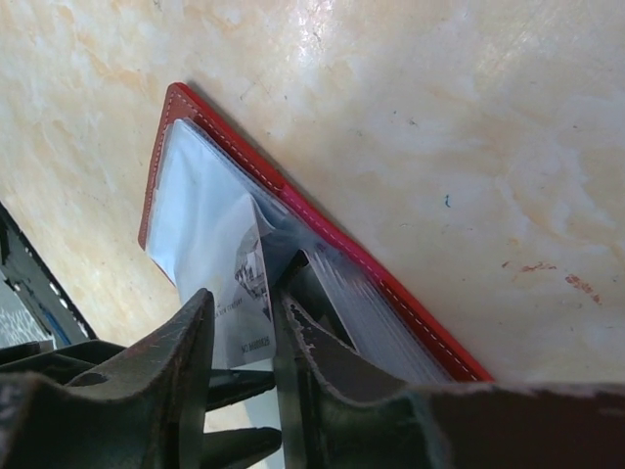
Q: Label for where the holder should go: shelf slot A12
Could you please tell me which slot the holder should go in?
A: Shelf slot A12
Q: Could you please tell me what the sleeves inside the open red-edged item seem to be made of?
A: They seem to be made of thin, clear plastic.
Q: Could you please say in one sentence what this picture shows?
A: A dark gripper is at an open, red-edged holder with clear plastic sleeves, which lies on a cream, marble-like surface.
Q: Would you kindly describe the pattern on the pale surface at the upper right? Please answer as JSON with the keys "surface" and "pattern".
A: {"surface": "pale cream tabletop", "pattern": "mottled, marble-like with tan patches and small dark specks"}
